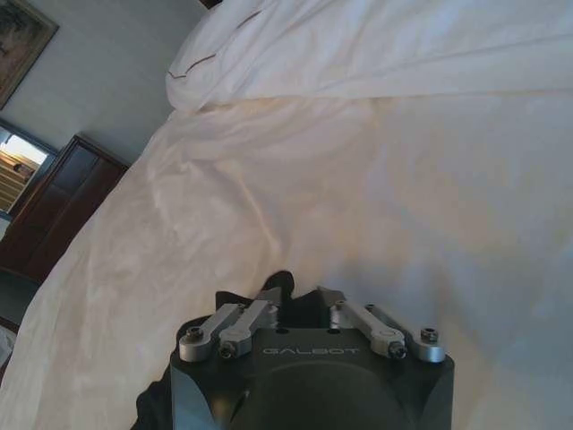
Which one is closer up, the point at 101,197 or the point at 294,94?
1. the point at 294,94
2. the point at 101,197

1.

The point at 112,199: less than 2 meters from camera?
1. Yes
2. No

1.

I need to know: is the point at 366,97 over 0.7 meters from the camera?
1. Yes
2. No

2.

